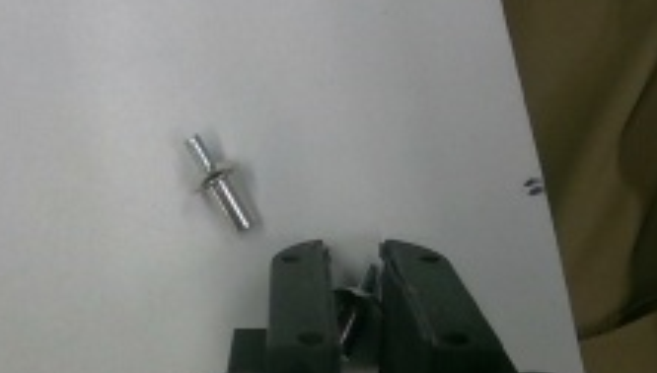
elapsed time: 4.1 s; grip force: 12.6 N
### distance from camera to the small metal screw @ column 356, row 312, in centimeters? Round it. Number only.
10

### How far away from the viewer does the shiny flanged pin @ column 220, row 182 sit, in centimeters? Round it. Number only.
11

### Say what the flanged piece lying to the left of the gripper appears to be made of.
Shiny, silvery metal

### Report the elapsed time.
4.1 s

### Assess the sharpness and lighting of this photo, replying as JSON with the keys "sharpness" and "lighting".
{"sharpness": "slightly blurry", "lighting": "dim and soft"}

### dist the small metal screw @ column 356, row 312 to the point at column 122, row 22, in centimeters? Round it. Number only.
6

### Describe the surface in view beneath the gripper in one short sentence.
It is a plain, flat, pale grey or white surface with a straight edge on the right.

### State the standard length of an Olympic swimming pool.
50 metres

